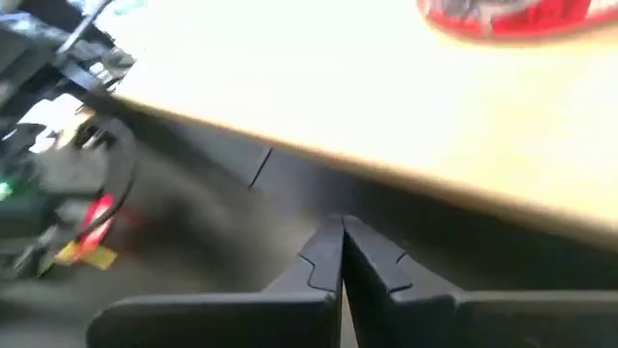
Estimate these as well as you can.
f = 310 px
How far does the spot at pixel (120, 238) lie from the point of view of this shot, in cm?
approx. 37.3 centimeters
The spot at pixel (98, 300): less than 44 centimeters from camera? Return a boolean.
true
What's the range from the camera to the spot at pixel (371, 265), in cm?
approx. 7.0 centimeters
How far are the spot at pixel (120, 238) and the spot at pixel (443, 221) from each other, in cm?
approx. 35.9 centimeters
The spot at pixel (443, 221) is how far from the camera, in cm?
approx. 22.7 centimeters
